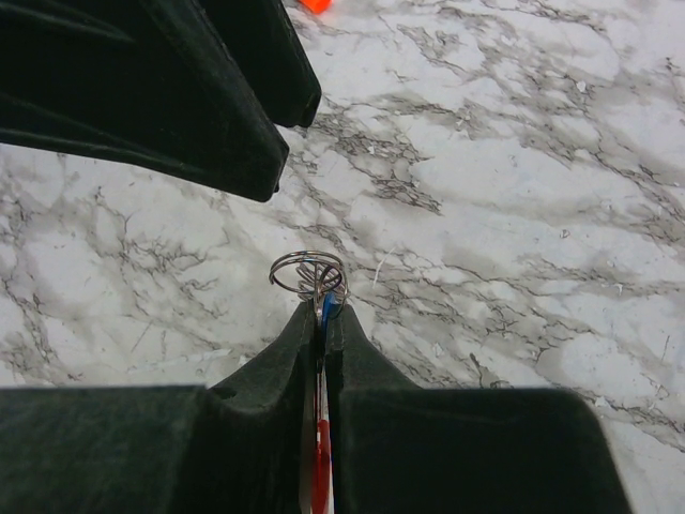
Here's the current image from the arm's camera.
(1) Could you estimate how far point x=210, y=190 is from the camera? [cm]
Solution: approx. 40.8 cm
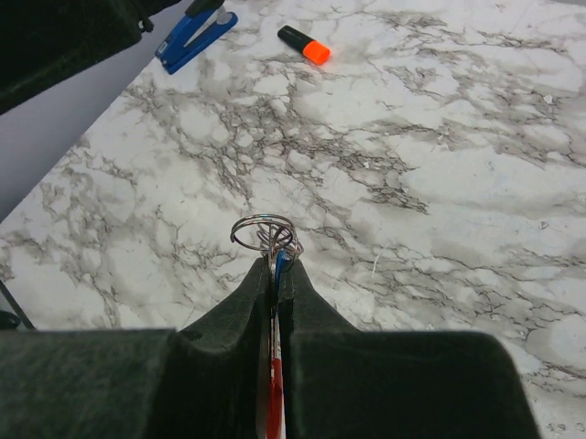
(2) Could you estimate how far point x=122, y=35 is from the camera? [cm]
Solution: approx. 7.3 cm
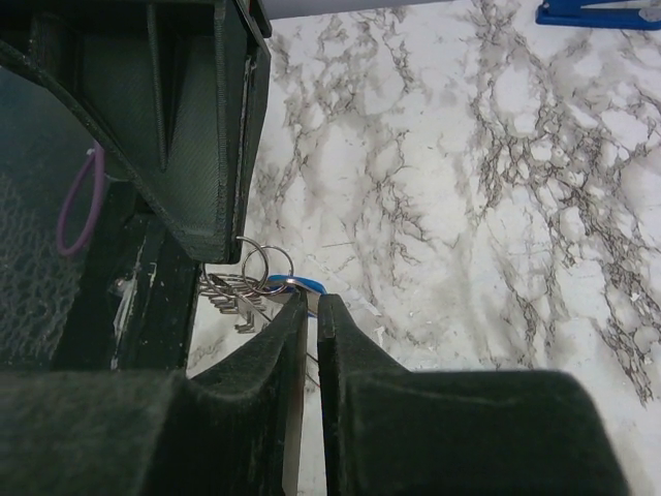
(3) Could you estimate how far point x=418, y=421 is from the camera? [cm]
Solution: approx. 3.2 cm
